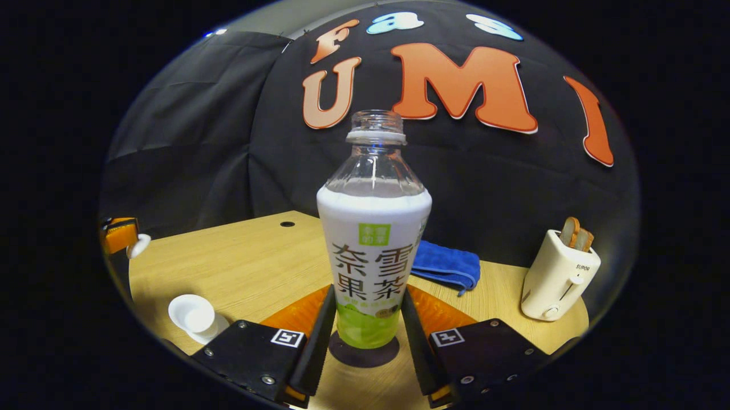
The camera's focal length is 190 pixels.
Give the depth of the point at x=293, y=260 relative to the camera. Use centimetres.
~36.8 centimeters.

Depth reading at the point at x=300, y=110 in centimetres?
~54.8 centimeters.

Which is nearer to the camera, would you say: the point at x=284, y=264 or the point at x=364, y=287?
The point at x=364, y=287.

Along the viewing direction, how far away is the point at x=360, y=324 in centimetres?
~10.6 centimeters.

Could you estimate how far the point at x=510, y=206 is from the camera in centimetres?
~29.0 centimeters.

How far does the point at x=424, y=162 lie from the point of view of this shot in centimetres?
~37.3 centimeters.

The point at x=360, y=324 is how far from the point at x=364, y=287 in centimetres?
~5.1 centimeters.

